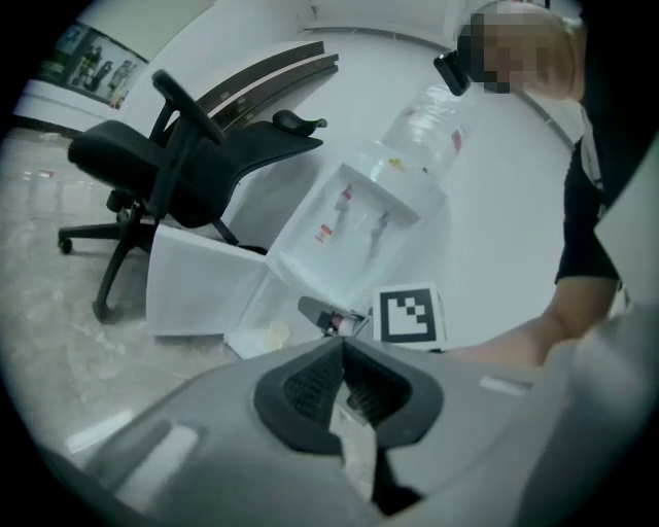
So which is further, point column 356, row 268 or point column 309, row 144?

Point column 309, row 144

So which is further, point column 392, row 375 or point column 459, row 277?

Point column 459, row 277

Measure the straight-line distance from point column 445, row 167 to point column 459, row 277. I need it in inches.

23.1 inches

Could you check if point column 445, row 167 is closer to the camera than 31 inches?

Yes

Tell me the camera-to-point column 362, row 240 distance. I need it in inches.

14.4 inches

